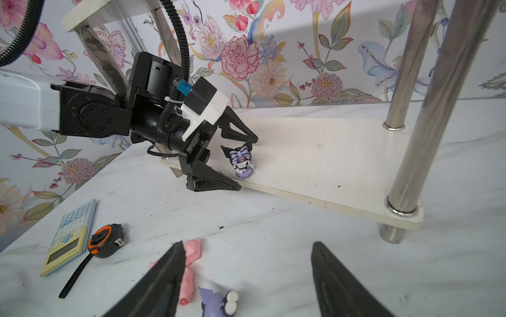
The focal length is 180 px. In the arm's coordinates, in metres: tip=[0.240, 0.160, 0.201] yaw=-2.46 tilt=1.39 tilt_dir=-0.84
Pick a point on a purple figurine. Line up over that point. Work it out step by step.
Purple figurine: at (242, 164)
Going straight down, the gripper lands: below the picture
Gap right in the picture ≈ -0.030 m
Gap up in the picture ≈ 0.177 m
Picture right, in the arm's axes = (cos(yaw), sin(yaw)) = (cos(-2.46), sin(-2.46)) = (-0.777, -0.630)
Picture up, in the arm's axes = (-sin(yaw), cos(yaw)) = (0.630, -0.777)
Move = gap right × picture right + gap up × picture up = -0.030 × (-0.777, -0.630) + 0.177 × (0.630, -0.777) = (0.135, -0.119) m
Goal = tip + move = (0.240, 0.160) + (0.135, -0.119) = (0.375, 0.041) m
Length of the move = √(0.135² + (-0.119)²) = 0.180 m
Lined up before the move (within 0.02 m)? 0.180 ≥ 0.02, so no
